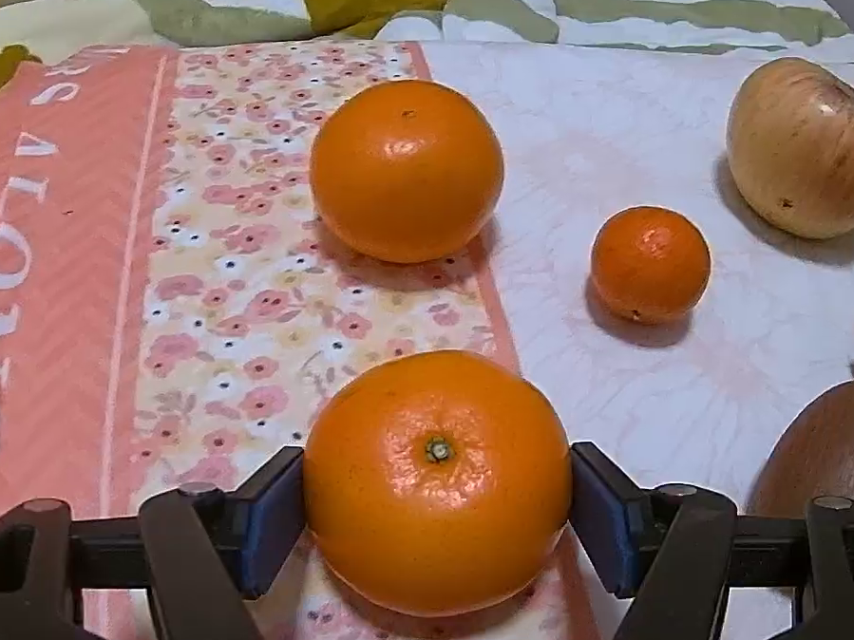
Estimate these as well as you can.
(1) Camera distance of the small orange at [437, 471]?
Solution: 12.7cm
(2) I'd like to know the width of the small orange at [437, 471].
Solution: 5.2cm
